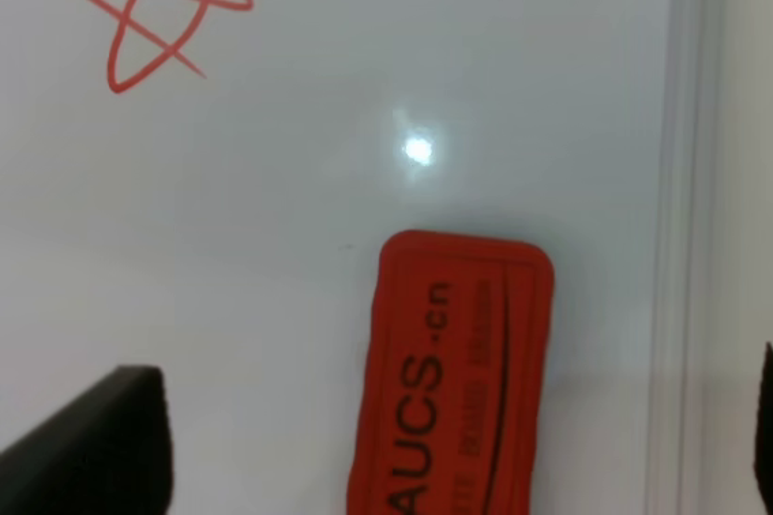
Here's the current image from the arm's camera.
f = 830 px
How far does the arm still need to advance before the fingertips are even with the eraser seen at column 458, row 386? 11.7 cm
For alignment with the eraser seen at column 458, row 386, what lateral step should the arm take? 0.7 cm to the right
